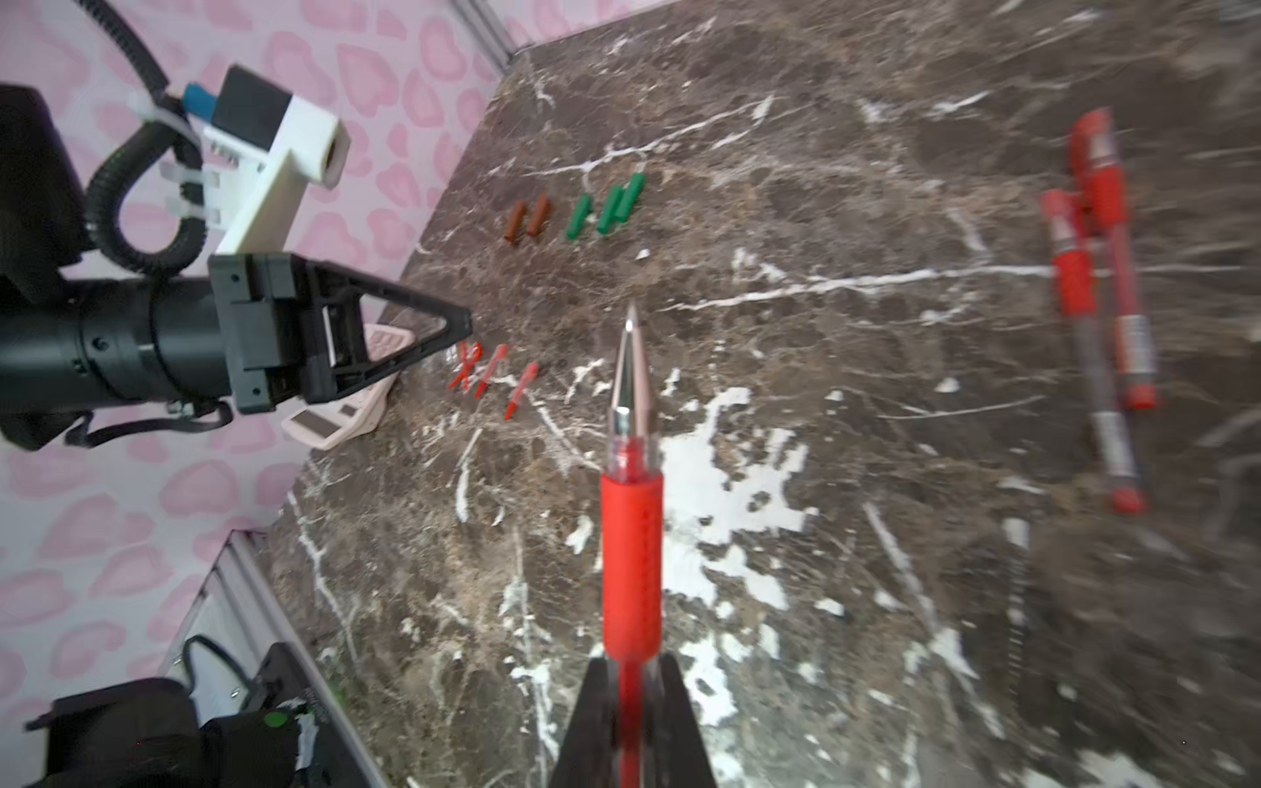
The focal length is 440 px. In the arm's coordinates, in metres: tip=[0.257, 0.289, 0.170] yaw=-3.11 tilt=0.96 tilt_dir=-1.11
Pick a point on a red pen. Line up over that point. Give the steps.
Red pen: at (637, 625)
Spot straight below the gripper: (785, 605)
Error right in the picture ≈ 0.012 m, after correcting for the viewing angle (in raw pixels, the point is left of the landing spot)
Error up in the picture ≈ 0.005 m, after correcting for the viewing angle (in raw pixels, the point is below the landing spot)
Picture right, in the arm's axes = (cos(yaw), sin(yaw)) = (cos(-3.11), sin(-3.11)) = (-1.000, -0.032)
Picture up, in the arm's axes = (-sin(yaw), cos(yaw)) = (0.032, -1.000)
Move = error right × picture right + error up × picture up = 0.012 × (-1.000, -0.032) + 0.005 × (0.032, -1.000) = (-0.012, -0.005) m
New position = tip + move = (0.257, 0.289) + (-0.012, -0.005) = (0.245, 0.284) m
Distance to move = √((-0.012)² + (-0.005)²) = 0.013 m
Lined up already (within 0.02 m)? 0.013 < 0.02, so yes
